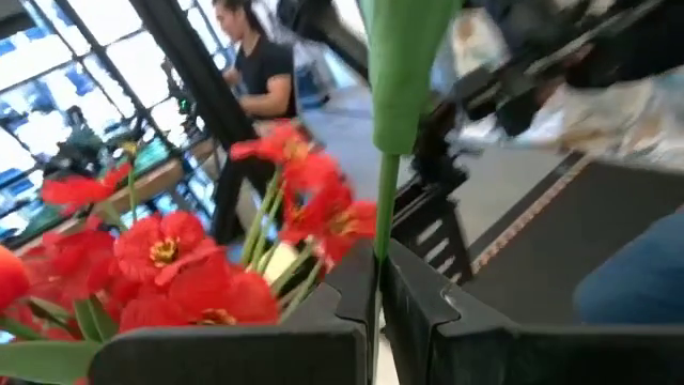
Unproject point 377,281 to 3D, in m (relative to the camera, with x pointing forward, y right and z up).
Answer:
(0.087, 0.008, -0.021)

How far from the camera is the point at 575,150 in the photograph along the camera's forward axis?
1.884 meters

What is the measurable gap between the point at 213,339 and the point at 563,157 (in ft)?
7.238

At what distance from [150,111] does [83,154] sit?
0.332m

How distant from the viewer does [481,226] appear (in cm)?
168.6

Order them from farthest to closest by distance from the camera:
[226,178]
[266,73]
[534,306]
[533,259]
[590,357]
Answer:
1. [266,73]
2. [533,259]
3. [534,306]
4. [226,178]
5. [590,357]

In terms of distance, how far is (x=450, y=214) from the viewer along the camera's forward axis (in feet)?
1.834

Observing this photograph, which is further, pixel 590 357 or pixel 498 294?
pixel 498 294

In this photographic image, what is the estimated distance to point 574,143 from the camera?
6.149ft

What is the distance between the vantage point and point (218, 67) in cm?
34.6

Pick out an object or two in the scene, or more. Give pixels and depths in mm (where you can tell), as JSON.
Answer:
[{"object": "person", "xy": [258, 75], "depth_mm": 1615}, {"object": "broad green leaf", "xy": [405, 64], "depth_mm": 72}, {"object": "red sprays", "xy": [172, 251]}, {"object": "thin green stem", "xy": [386, 209]}]

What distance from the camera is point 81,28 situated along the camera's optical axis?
4.352 feet

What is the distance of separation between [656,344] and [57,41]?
13.144 ft

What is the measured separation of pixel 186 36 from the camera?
324mm

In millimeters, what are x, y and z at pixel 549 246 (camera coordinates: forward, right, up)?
(1412, 840, -208)

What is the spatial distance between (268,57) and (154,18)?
1394 millimetres

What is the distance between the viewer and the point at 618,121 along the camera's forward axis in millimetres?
1650

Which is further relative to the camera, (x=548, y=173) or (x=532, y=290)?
(x=548, y=173)
